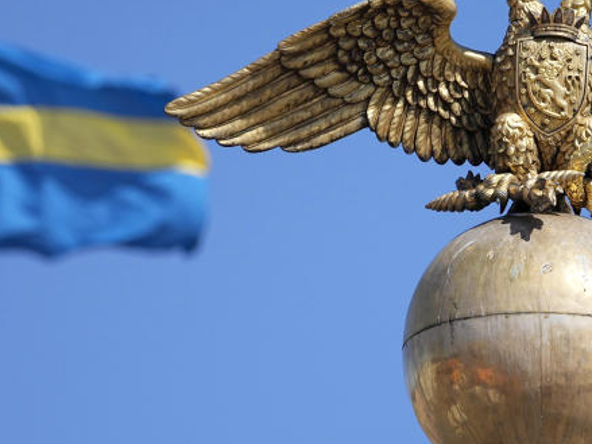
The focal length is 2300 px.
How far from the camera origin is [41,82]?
14.0 metres

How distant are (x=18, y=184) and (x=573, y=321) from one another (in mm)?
3830

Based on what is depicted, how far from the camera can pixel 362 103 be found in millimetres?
17189

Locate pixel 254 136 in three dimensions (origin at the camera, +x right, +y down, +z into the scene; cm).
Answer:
(-31, -63, 1695)

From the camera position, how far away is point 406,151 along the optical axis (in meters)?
17.2

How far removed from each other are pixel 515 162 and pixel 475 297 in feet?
5.12

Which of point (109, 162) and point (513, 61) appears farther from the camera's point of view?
point (513, 61)

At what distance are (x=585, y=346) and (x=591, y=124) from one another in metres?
2.19

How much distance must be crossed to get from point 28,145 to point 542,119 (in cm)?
428

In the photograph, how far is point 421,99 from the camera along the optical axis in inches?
675

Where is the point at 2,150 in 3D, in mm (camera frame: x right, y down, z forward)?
(-1767, -430, 13905)

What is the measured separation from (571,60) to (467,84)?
0.92 m

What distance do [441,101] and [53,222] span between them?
4.34 meters

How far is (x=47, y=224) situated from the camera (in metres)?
13.7

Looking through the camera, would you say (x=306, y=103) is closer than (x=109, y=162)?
No

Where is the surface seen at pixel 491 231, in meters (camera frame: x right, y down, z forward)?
(1.36, 0.07, 15.91)

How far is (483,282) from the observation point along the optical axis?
15384 millimetres

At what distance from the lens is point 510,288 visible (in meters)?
15.3

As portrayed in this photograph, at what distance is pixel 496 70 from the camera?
1686cm

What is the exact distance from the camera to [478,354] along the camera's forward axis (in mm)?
15194
